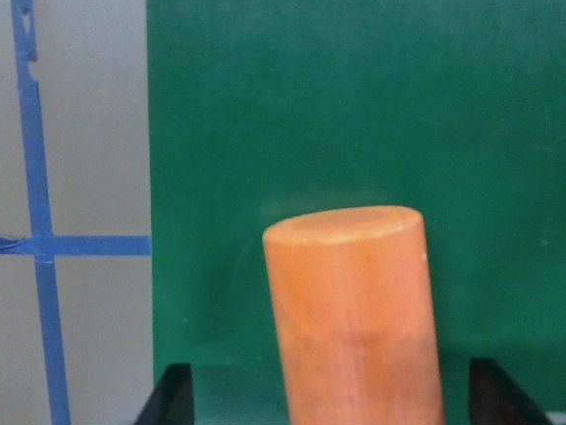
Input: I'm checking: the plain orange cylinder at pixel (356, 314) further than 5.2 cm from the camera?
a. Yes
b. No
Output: a
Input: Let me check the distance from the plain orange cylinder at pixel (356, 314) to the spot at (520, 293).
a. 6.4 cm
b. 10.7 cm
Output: a
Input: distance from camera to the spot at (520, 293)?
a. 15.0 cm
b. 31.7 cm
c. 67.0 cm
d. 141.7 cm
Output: a
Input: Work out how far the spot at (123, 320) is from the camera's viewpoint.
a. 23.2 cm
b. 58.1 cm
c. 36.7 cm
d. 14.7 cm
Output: a
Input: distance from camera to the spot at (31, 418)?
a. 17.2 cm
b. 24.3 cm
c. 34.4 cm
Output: b
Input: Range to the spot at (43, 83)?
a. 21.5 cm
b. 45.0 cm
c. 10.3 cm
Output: a
